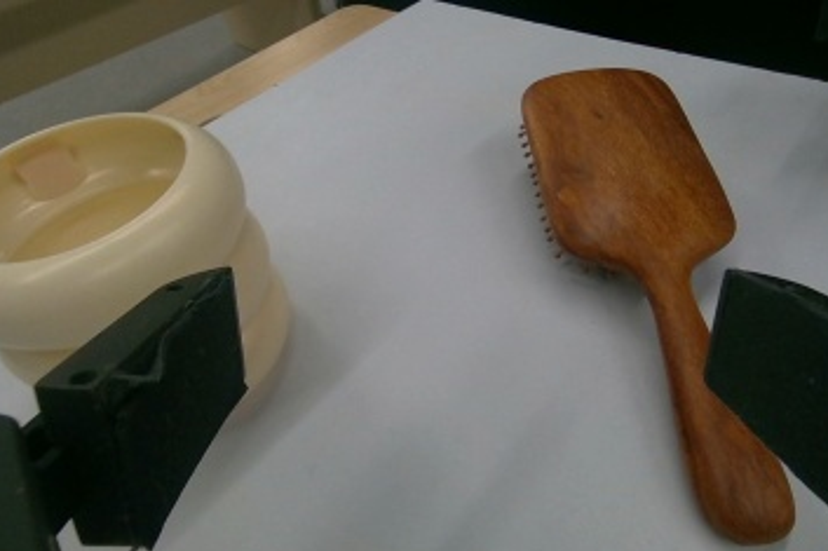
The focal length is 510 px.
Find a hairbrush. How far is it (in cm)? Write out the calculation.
Pixel: (639, 247)
Opposite edges: (566, 74), (792, 525)
Size in the image = √((792 − 566)² + (525 − 74)²) = 504 px
Actual size ≈ 22.9 cm
Distance = focal length × actual size ÷ size in the image = 510 × 22.9 ÷ 504 = 23.2 cm
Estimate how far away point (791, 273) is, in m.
0.25
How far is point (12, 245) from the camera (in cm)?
19.0
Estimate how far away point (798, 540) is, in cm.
17.3
